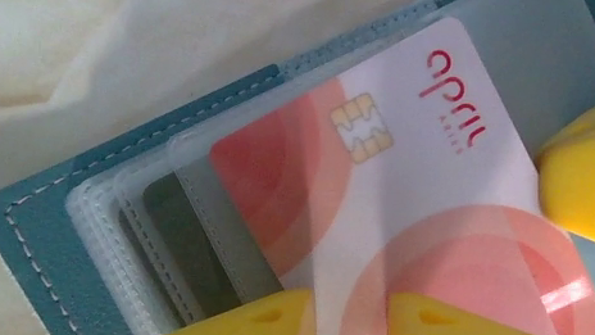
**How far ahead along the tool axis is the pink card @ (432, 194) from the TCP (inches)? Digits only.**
0.4

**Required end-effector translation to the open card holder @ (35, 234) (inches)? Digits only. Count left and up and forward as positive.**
(+2.1, +0.8, -0.1)

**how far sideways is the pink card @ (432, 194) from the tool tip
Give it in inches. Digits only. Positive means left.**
-0.6

